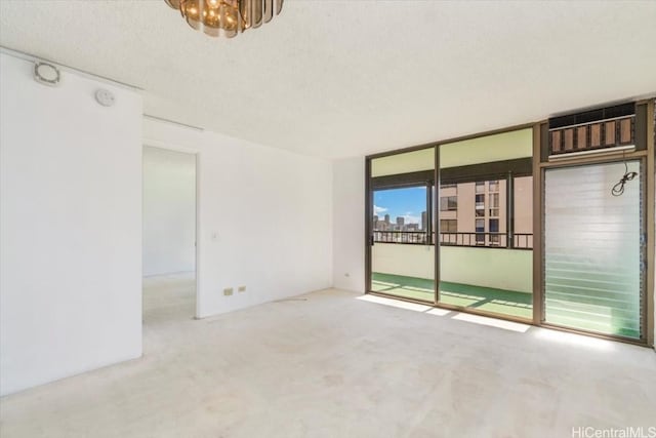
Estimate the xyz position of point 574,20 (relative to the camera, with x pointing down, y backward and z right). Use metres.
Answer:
(-1.20, -1.78, 1.48)

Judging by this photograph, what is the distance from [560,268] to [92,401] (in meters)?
4.76

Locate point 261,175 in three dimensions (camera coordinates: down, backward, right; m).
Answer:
(-0.68, -4.70, -1.05)

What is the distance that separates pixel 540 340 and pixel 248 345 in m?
3.14

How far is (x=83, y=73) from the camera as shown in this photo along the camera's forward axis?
2480 mm

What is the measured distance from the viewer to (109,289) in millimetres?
2617

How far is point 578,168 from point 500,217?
1.81 metres

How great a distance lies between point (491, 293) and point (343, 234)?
2.83 metres

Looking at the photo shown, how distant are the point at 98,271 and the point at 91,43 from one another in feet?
5.86

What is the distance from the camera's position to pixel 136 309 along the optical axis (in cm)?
277

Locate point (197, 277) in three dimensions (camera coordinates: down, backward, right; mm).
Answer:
(774, -3912, -1731)

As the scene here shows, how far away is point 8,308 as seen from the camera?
2164 mm

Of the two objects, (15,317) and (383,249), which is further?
(383,249)

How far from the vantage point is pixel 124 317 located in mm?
2693

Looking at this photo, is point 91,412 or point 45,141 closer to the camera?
point 91,412

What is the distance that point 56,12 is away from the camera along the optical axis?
176 cm

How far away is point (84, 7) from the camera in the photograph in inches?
67.2

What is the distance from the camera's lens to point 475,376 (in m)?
2.42

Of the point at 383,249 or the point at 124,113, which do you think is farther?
the point at 383,249

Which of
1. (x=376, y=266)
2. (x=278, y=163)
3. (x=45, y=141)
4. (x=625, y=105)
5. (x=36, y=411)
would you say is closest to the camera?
(x=36, y=411)

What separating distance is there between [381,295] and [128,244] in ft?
12.7

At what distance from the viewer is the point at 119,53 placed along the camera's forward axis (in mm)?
2195

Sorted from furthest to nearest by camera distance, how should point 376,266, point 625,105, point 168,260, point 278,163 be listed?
point 168,260, point 376,266, point 278,163, point 625,105
